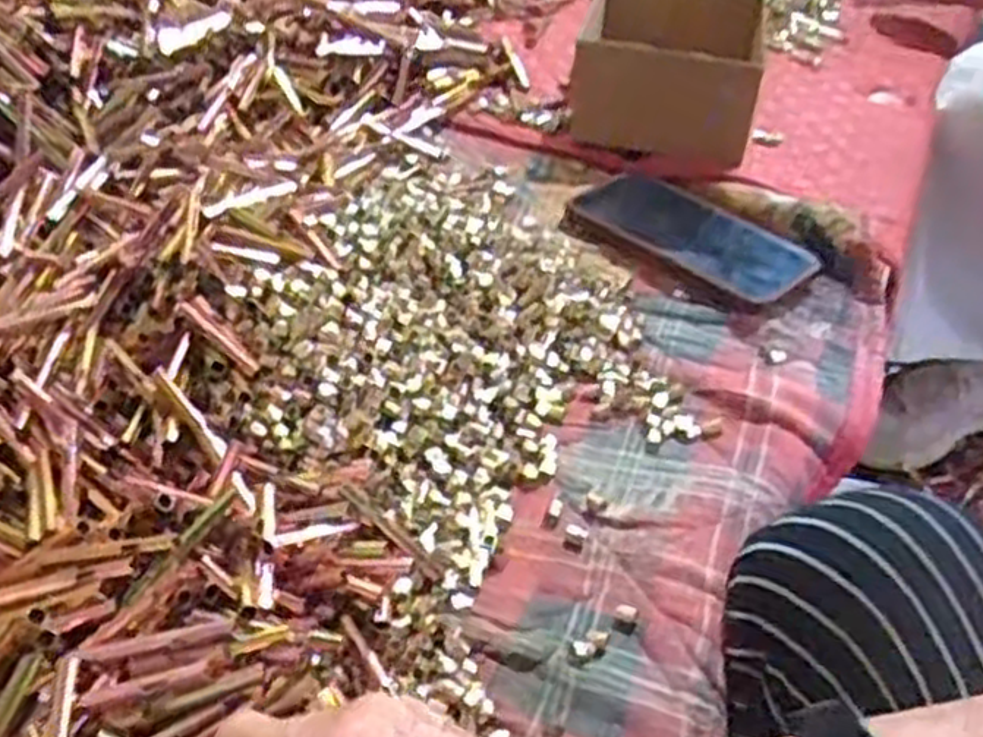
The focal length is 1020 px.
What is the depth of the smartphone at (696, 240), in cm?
65.7
